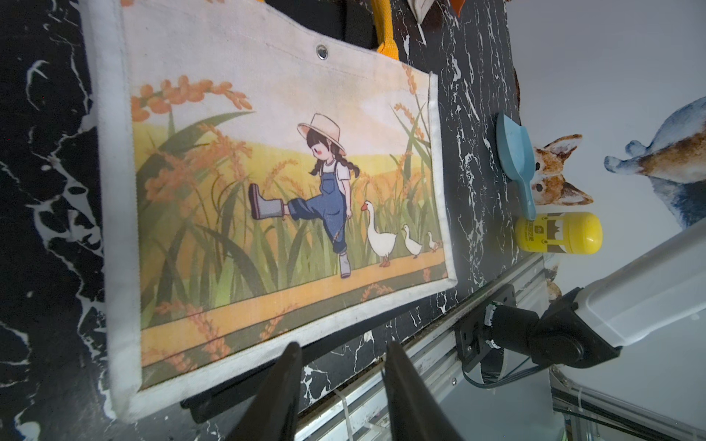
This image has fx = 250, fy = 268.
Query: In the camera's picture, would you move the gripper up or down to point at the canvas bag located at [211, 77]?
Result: Up.
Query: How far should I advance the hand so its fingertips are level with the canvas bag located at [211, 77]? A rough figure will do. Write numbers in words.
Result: Five inches.
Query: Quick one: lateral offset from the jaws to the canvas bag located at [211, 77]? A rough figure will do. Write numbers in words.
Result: Four inches to the left.
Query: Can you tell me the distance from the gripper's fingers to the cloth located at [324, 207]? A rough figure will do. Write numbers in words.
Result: Five inches.
